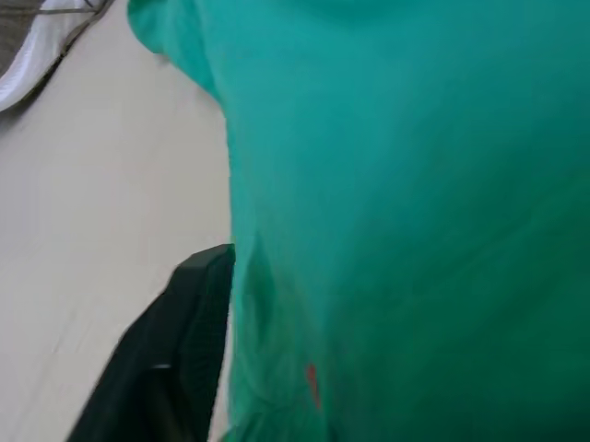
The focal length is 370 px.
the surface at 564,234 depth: 11.1 cm
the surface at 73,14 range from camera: 38.6 cm
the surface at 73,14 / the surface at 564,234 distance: 47.9 cm
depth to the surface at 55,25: 38.3 cm
